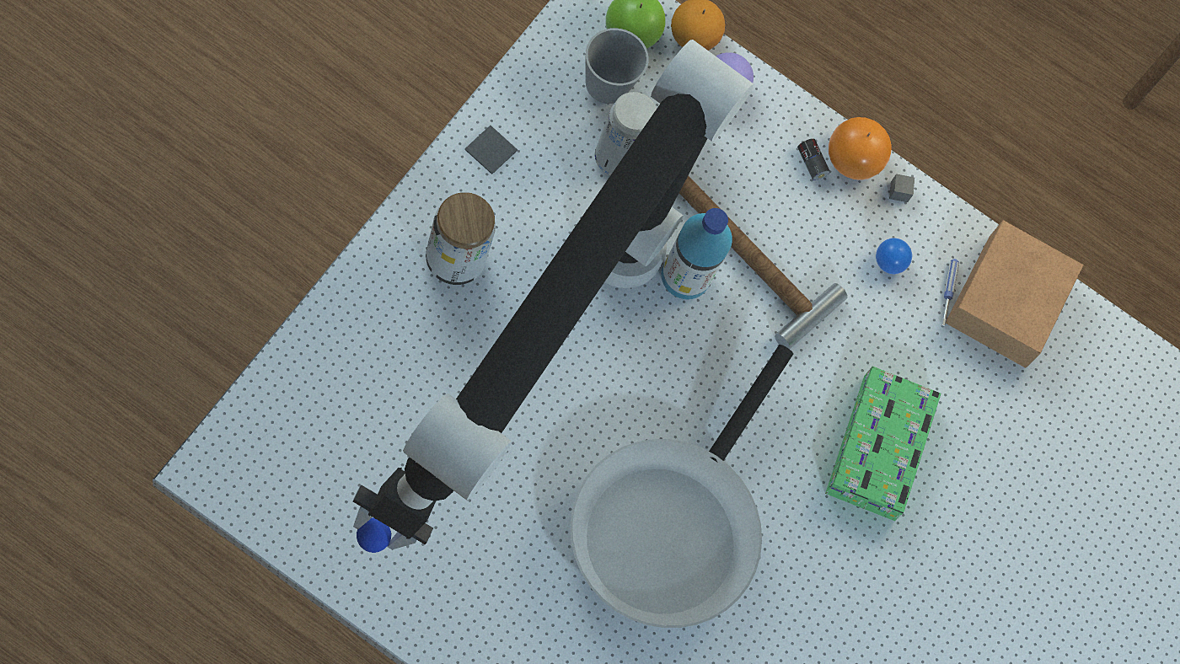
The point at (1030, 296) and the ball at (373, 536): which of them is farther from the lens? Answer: the point at (1030, 296)
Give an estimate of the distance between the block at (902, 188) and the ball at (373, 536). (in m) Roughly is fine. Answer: 0.9 meters
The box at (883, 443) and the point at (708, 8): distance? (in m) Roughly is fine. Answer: 0.6 meters
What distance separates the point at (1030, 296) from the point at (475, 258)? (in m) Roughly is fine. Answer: 0.7 meters
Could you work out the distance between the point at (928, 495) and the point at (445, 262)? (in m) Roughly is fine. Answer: 0.7 meters
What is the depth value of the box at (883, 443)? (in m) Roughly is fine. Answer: 2.8 meters
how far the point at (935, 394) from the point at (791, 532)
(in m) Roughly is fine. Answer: 0.3 meters
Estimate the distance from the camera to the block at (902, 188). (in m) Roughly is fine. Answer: 3.0 meters
